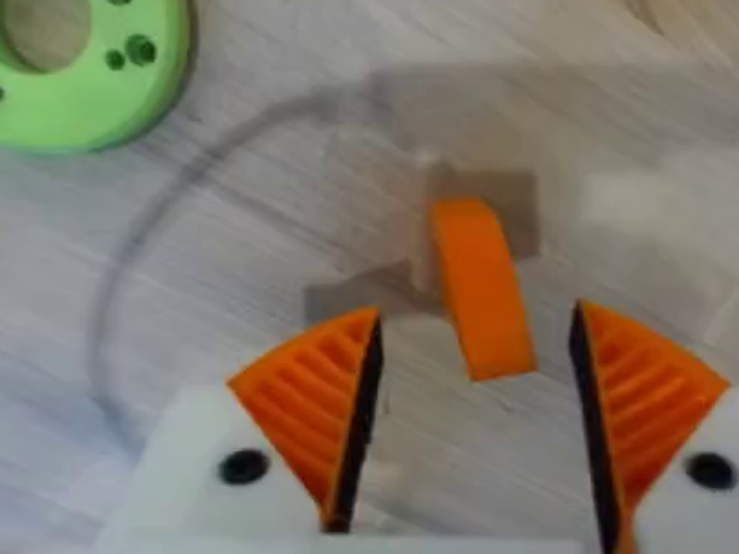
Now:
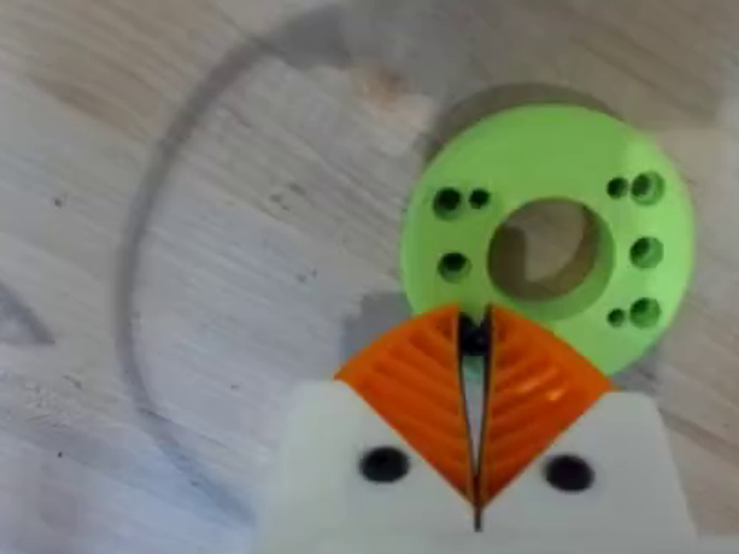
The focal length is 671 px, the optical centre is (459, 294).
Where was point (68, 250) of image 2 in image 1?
out of view
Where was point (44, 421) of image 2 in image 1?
out of view
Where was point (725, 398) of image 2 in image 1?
[296, 181]
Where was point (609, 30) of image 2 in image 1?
out of view
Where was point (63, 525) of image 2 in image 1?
out of view
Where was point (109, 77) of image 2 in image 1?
out of view
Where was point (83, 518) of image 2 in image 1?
out of view
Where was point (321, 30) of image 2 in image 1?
out of view
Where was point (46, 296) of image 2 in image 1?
out of view
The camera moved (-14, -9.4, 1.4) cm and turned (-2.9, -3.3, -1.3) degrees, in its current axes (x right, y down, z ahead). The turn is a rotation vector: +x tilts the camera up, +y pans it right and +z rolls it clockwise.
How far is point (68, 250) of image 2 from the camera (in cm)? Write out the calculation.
Match in image 1: out of view, so can't triangulate
Depth ≈ 20.9 cm
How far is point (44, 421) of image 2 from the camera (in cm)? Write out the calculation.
Match in image 1: out of view, so can't triangulate
Depth ≈ 22.6 cm
